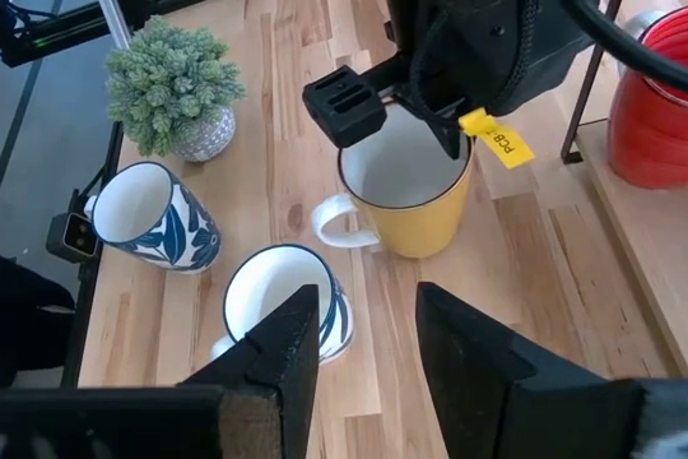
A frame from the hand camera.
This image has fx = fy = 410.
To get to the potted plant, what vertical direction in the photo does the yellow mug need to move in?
Up
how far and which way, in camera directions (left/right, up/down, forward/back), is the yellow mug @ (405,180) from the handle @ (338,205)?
5.3 cm right, 2.1 cm up and 1.4 cm forward
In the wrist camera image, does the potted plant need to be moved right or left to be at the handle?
Right
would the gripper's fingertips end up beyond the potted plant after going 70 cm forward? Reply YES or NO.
YES
